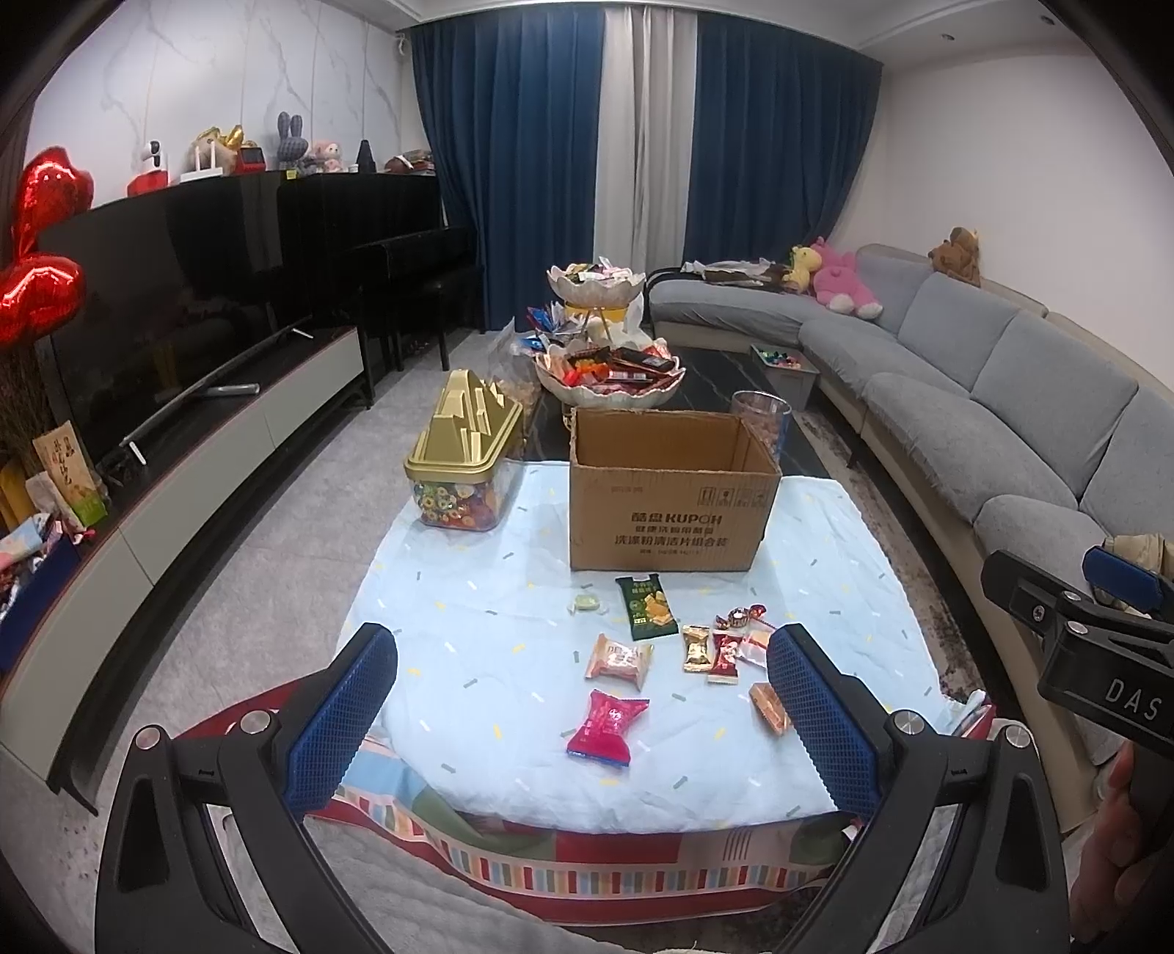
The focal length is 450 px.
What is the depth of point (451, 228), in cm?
214.0
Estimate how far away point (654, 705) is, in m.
0.404
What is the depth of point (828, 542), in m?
0.595
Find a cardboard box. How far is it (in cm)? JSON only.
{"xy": [666, 488], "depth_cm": 46.9}
